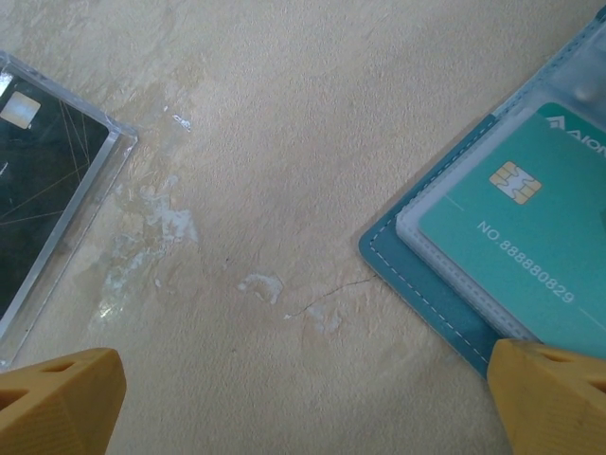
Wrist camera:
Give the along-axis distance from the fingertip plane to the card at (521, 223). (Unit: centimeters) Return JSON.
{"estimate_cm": 1.8}

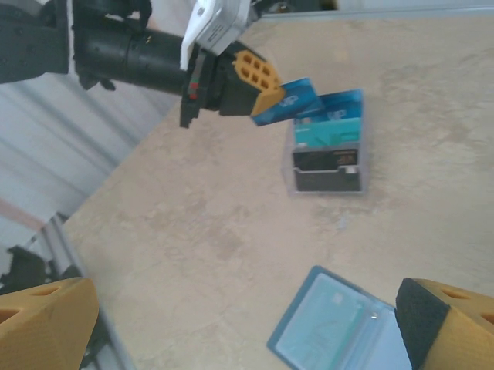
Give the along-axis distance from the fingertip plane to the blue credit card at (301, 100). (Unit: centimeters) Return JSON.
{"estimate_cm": 26.1}

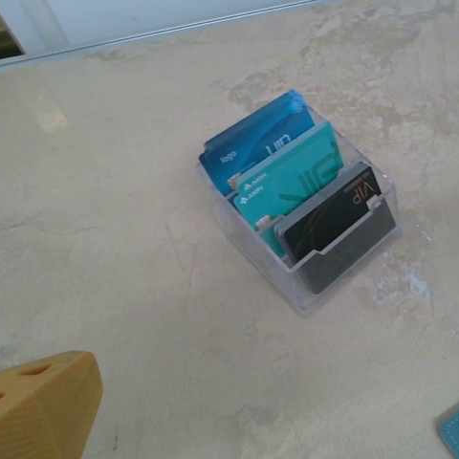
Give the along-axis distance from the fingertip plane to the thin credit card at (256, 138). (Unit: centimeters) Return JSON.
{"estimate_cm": 20.0}

